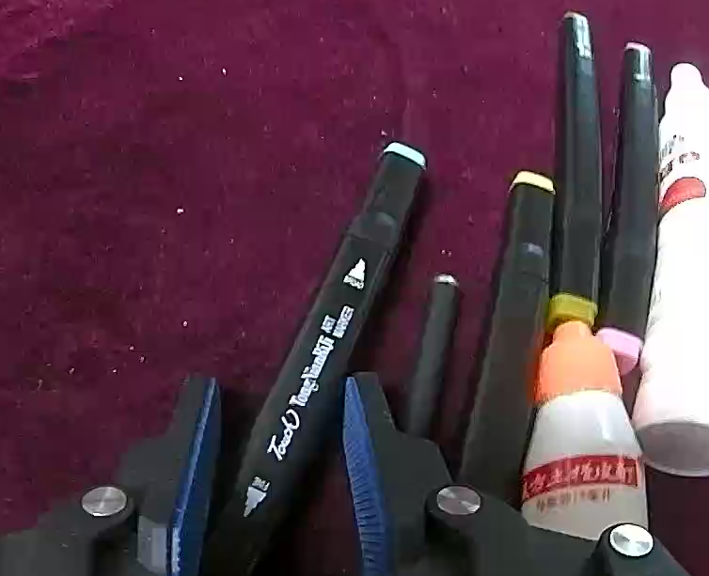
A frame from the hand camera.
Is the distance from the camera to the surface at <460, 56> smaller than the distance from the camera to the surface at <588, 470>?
no
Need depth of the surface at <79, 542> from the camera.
2.6 in
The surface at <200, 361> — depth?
5.2 in
